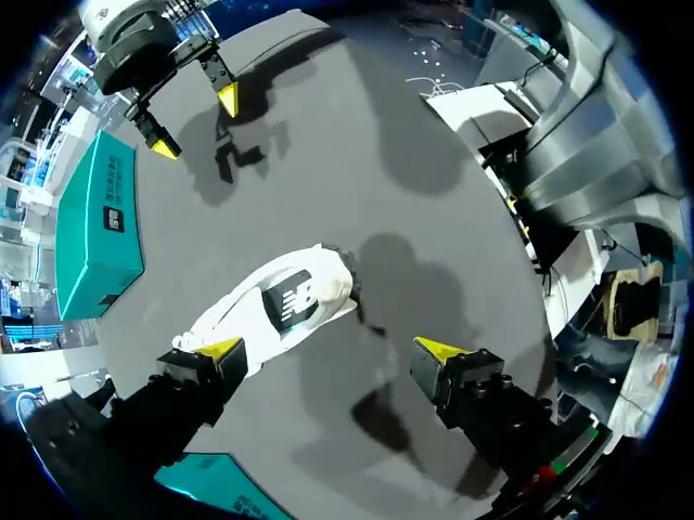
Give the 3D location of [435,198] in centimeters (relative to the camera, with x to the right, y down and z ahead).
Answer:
(13.5, -8.5, 29.5)

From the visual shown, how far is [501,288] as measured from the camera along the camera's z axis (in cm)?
27.2

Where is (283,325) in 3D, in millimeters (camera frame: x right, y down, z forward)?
(-65, 78, 257)

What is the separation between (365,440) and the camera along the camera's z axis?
0.27 meters

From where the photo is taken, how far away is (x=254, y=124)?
338mm

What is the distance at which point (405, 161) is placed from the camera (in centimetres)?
30.4

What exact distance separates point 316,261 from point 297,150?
21.9 cm

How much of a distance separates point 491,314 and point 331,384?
0.25 m

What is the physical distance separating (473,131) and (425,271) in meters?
0.54

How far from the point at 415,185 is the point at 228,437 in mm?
524

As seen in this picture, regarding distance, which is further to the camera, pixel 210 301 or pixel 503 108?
pixel 503 108

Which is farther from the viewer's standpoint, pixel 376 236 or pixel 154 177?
pixel 154 177

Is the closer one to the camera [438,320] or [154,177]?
[438,320]

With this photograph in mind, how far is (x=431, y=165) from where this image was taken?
0.30 metres

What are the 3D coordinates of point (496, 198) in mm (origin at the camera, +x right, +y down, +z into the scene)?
(242, -93, 285)

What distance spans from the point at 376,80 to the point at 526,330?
0.50 meters

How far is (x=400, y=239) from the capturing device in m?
0.29

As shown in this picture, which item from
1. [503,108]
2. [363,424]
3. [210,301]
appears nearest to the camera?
[363,424]

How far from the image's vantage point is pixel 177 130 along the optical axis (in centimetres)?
36.3

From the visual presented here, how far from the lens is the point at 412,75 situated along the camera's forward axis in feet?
3.79

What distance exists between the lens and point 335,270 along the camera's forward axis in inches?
7.82

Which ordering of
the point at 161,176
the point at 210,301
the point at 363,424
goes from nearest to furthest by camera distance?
the point at 363,424 → the point at 210,301 → the point at 161,176

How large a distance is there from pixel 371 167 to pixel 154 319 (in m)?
0.47
